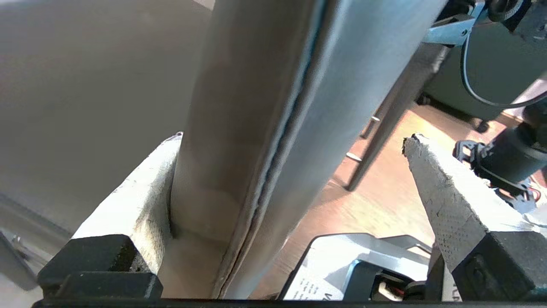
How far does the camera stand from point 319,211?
984 millimetres

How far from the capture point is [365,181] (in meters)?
1.155

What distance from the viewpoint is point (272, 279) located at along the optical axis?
77.7cm
